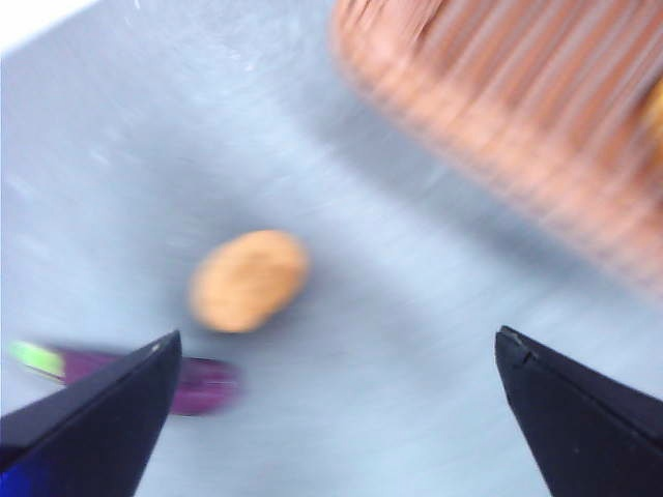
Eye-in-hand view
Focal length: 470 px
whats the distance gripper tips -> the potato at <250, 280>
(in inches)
8.9 inches
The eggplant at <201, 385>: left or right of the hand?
Left
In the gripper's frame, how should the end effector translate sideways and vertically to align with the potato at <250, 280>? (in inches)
Left: 2.6 inches; down: 2.8 inches
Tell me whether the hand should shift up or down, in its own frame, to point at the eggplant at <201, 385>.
Down
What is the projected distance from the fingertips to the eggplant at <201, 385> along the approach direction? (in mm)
164 millimetres
